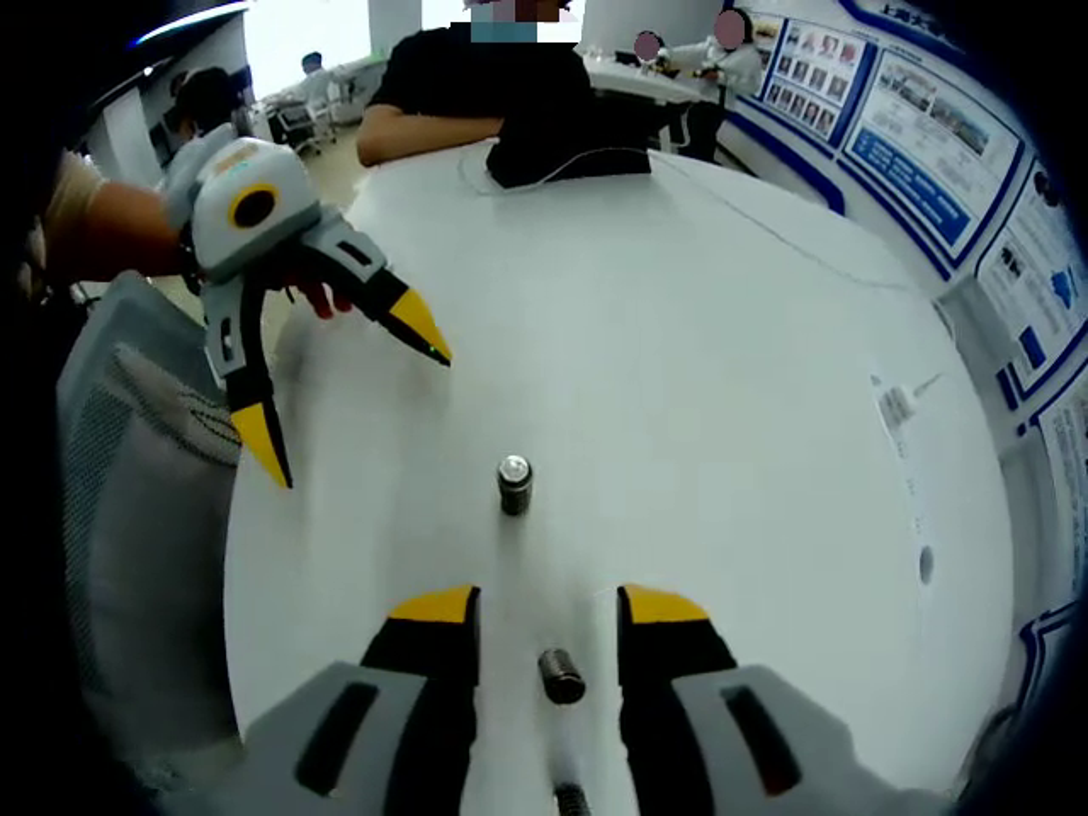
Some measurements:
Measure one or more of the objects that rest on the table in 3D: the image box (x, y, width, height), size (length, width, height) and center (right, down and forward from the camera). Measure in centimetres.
1. metal cylinder: [496, 456, 38, 61]; [1.5, 1.4, 5.8]; [-1.3, 4.1, 16.8] cm

